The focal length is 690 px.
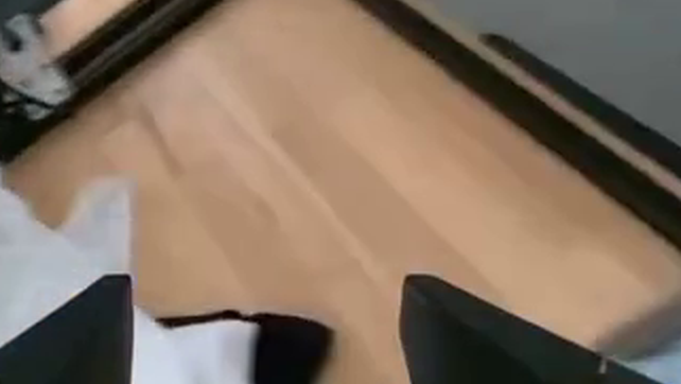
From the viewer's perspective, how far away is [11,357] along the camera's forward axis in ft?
0.23

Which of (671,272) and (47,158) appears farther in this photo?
(47,158)

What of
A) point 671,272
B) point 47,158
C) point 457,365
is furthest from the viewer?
point 47,158

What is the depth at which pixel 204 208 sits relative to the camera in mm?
590

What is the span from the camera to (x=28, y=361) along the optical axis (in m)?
0.07

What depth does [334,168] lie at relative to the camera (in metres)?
0.58

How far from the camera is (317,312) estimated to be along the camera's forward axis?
0.52m

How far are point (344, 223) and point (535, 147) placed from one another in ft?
0.49

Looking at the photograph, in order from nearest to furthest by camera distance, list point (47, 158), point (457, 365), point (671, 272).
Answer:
point (457, 365) → point (671, 272) → point (47, 158)

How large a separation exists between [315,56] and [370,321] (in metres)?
0.26

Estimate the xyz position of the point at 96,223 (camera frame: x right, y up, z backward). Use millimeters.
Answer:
(-220, -29, -598)

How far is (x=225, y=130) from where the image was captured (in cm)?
62.8

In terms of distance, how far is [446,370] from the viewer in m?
0.09

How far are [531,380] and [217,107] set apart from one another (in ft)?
1.95

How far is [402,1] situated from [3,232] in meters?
0.39

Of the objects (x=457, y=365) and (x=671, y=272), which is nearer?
(x=457, y=365)

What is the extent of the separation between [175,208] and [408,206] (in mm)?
202

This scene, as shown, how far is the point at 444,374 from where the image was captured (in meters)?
0.10

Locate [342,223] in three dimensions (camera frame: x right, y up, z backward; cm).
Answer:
(-0.1, -2.5, -54.9)

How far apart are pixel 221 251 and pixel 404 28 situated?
9.99 inches

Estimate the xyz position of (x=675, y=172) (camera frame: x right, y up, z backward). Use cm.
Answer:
(21.2, 1.2, -49.6)

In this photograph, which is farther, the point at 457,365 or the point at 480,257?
the point at 480,257

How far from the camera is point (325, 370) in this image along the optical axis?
0.49 m
